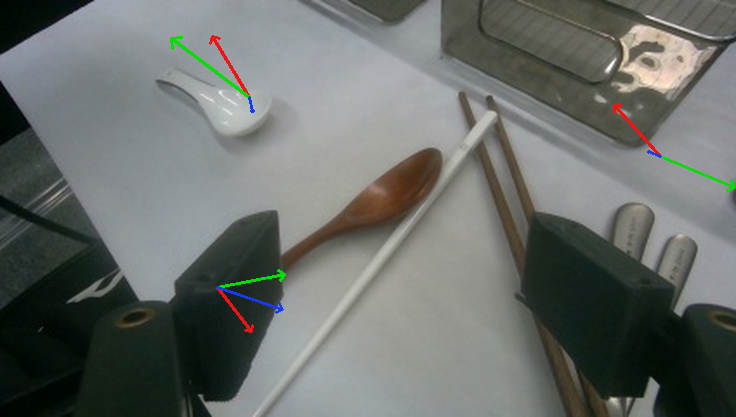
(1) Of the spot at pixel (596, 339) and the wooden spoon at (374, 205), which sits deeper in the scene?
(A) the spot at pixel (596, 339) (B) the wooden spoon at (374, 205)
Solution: (B) the wooden spoon at (374, 205)
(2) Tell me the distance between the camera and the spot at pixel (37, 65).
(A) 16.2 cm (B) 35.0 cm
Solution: (B) 35.0 cm
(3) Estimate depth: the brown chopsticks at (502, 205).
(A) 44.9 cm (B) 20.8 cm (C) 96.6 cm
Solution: (B) 20.8 cm
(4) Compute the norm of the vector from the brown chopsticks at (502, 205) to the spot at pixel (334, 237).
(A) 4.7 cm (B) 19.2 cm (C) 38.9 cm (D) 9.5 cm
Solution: (D) 9.5 cm
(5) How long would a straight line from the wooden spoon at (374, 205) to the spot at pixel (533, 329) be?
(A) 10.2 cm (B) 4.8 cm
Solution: (A) 10.2 cm
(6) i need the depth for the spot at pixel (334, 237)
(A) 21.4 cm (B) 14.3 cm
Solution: (A) 21.4 cm
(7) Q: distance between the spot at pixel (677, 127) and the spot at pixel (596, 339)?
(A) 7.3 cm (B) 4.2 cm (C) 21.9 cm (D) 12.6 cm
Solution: (C) 21.9 cm
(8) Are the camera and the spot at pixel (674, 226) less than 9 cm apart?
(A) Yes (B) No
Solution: (B) No
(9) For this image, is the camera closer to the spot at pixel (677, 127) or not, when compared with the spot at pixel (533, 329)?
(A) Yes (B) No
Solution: (B) No
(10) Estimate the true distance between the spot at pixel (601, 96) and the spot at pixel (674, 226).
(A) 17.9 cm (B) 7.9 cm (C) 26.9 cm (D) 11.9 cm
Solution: (B) 7.9 cm
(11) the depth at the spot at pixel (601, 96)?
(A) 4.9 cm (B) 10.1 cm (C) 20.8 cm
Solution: (C) 20.8 cm
